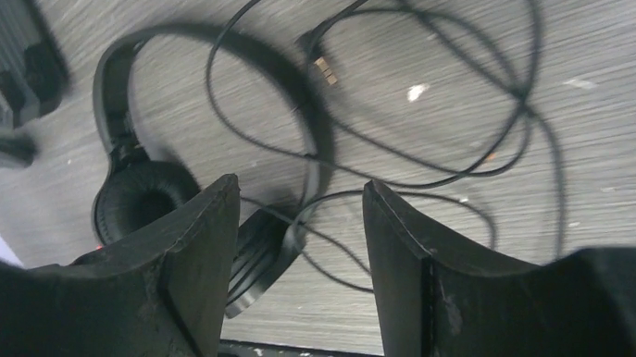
the black headphones at pixel x=150, y=186 L-R distance from jaws: 102mm left
gripper advance to level with the black headphones at pixel x=150, y=186: 66mm
